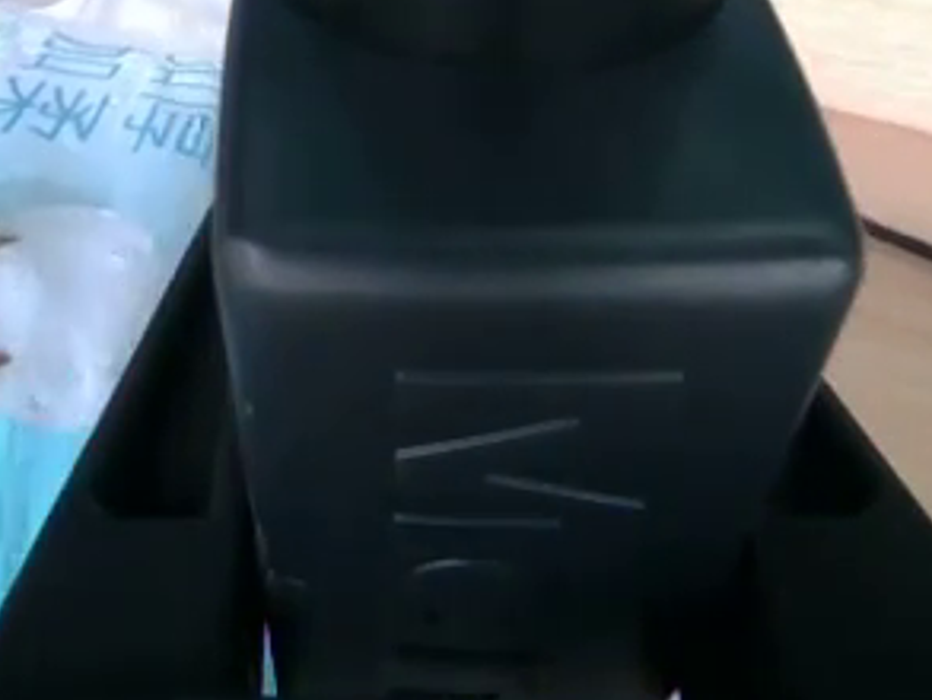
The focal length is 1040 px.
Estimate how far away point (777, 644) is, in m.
0.070
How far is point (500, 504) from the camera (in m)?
0.068
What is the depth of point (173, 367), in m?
0.092
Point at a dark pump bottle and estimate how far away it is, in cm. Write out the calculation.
Position in the image: (539, 230)
Edge pixels: (217, 222), (854, 222)
Apparent span = 854 − 217 = 637 px
Physical span ≈ 3.5 cm
Distance = focal length × physical span / apparent span = 1040 × 3.5 / 637 = 5.7 cm
